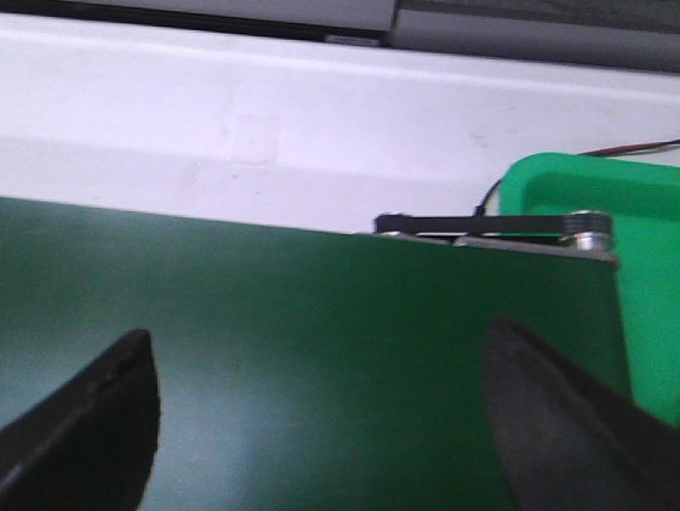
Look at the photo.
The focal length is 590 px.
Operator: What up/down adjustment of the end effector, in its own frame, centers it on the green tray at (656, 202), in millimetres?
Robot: down 54 millimetres
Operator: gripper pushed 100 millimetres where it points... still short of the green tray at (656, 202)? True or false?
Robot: true
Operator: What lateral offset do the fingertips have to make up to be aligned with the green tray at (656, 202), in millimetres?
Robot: right 204 millimetres
